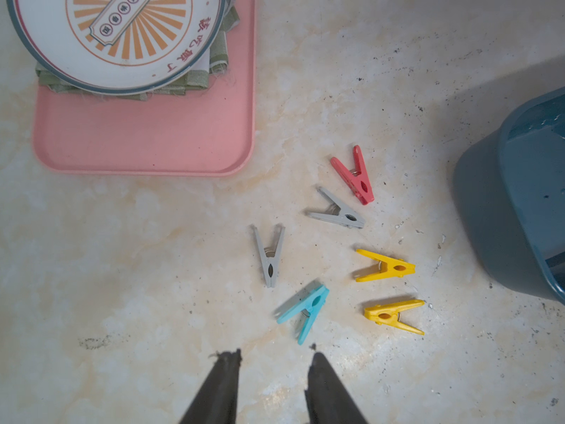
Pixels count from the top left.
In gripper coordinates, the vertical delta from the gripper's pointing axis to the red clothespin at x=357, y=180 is 0.7 inches up.
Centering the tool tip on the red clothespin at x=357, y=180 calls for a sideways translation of 3.6 inches to the right.
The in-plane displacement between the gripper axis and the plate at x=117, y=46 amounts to 5.8 inches to the left and 5.1 inches up.
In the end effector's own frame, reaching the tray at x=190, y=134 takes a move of 3.0 inches to the left, 2.1 inches up and 7.6 inches forward.
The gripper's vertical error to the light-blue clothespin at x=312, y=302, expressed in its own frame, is 3.0 inches down.
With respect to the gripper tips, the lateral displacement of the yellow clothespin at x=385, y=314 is 4.5 inches to the right.
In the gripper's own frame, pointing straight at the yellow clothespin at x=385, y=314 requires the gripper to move down.
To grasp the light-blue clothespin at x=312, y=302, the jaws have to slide right.
